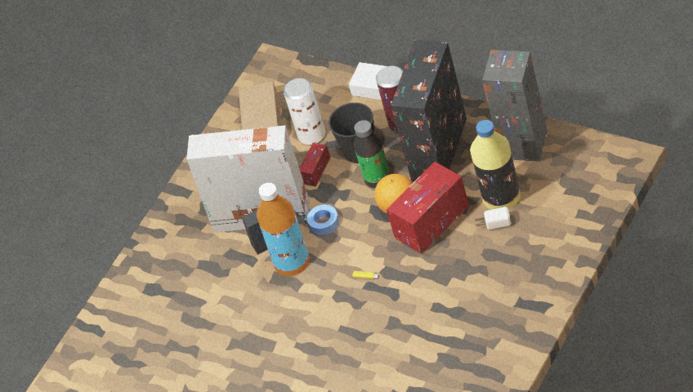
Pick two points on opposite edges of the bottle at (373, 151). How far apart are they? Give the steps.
Physical span ≈ 5.0 cm
Edge pixels: (357, 157), (383, 149)
Span in pixels = √((383 - 357)² + (157 - 149)²) = 27 px
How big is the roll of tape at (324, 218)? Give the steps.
Physical span ≈ 5.3 cm
Edge pixels: (309, 224), (337, 215)
Span in pixels = √((337 - 309)² + (224 - 215)²) = 29 px
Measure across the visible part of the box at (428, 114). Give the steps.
Physical span ≈ 22.1 cm
Edge pixels: (412, 46), (441, 165)
Span in pixels = √((441 - 412)² + (165 - 46)²) = 122 px
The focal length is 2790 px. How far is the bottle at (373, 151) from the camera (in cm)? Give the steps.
Depth = focal length · physical span / span in pixels = 2790 · 5.0 / 27 = 516.7 cm
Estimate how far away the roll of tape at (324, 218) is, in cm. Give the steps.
Depth = focal length · physical span / span in pixels = 2790 · 5.3 / 29 = 509.9 cm
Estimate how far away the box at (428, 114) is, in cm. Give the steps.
Depth = focal length · physical span / span in pixels = 2790 · 22.1 / 122 = 505.4 cm
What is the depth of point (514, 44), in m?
6.153
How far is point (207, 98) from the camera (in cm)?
623.1
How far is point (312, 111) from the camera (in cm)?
510.4
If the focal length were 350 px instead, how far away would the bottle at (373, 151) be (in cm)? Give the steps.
Depth = focal length · physical span / span in pixels = 350 · 5.0 / 27 = 64.8 cm
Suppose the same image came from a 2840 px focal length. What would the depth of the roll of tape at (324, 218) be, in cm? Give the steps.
Depth = focal length · physical span / span in pixels = 2840 · 5.3 / 29 = 519.0 cm
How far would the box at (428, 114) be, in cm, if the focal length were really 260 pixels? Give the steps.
Depth = focal length · physical span / span in pixels = 260 · 22.1 / 122 = 47.1 cm
